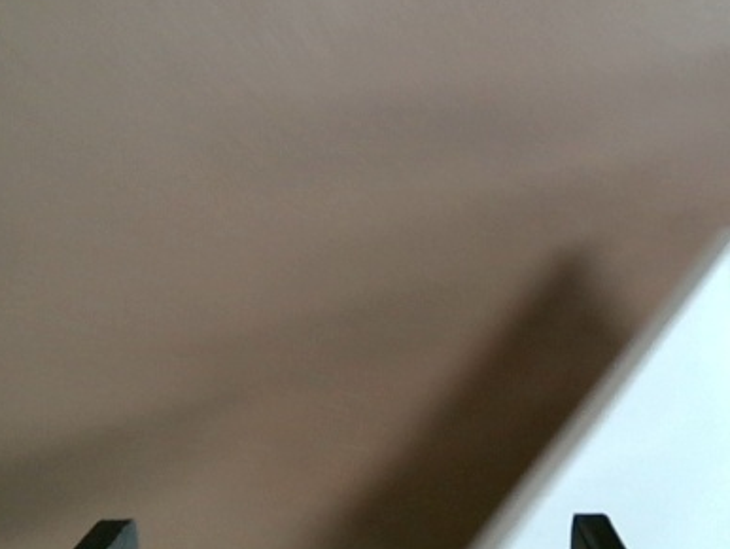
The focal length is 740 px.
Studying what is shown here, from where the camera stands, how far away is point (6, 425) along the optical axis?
0.832 feet

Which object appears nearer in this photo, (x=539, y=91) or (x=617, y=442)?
(x=617, y=442)

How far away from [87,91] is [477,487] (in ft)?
0.838

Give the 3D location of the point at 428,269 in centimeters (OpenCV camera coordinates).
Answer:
(2.9, -0.2, 32.7)

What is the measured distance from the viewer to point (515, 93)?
0.331 m

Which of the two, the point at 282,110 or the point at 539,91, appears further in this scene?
the point at 539,91

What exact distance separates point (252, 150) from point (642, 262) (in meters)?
0.233

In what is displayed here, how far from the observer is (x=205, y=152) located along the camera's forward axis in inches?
10.54

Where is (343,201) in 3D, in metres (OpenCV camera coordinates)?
(-0.009, -0.030, 0.299)

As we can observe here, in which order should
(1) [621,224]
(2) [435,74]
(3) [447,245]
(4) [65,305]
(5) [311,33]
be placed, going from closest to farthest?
1. (4) [65,305]
2. (5) [311,33]
3. (2) [435,74]
4. (3) [447,245]
5. (1) [621,224]

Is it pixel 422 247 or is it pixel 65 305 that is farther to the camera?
pixel 422 247

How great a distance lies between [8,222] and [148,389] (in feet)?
0.252

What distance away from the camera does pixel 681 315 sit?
0.289 m

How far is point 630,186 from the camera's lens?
0.381 meters

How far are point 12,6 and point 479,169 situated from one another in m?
0.193

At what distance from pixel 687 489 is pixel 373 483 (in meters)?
0.141

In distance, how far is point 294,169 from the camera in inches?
11.25

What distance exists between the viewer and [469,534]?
1.221 ft

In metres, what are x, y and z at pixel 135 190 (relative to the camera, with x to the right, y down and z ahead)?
(-0.080, -0.029, 0.259)

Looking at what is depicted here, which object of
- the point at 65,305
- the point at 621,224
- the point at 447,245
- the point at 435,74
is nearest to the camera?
the point at 65,305

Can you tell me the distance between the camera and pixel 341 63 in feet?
0.940

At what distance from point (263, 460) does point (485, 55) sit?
0.197m

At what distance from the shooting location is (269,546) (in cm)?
31.5
